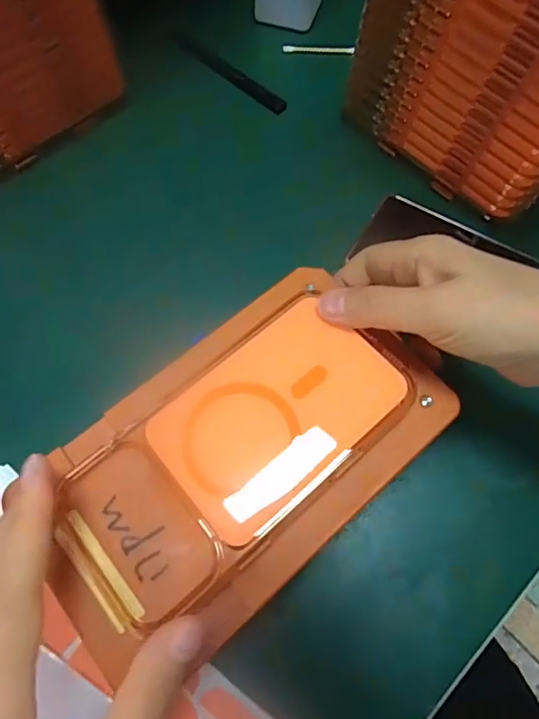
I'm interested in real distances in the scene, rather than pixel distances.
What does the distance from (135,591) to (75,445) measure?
74 millimetres

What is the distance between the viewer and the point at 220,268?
59.0 centimetres

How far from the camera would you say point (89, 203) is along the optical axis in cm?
54.0

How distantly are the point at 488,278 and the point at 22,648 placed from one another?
0.733 ft

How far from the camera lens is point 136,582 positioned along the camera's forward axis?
0.218 metres

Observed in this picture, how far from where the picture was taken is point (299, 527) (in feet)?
0.772

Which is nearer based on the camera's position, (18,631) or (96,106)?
(18,631)

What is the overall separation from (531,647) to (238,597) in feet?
3.187

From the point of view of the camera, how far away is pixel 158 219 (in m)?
0.566

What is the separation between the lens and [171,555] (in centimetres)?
22.3

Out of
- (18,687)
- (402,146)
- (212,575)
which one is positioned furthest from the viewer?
(402,146)

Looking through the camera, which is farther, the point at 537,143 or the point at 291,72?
the point at 291,72

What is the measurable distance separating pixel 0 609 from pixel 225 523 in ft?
0.289

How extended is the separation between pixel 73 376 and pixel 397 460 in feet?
1.881

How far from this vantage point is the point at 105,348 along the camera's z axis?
2.402ft

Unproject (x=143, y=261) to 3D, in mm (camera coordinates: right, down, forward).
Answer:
(-144, -113, 575)

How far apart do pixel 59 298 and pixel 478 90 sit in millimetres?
577

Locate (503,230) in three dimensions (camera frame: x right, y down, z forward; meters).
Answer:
(0.391, -0.217, 0.842)

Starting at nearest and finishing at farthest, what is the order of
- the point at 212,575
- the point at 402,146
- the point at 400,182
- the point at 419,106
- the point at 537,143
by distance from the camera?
the point at 212,575, the point at 537,143, the point at 419,106, the point at 402,146, the point at 400,182

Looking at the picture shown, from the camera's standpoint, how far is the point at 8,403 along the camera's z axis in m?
0.636

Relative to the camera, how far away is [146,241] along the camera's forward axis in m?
0.568

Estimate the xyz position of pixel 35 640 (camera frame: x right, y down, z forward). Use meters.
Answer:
(-0.077, 0.092, 0.172)

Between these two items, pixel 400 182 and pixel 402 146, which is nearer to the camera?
pixel 402 146
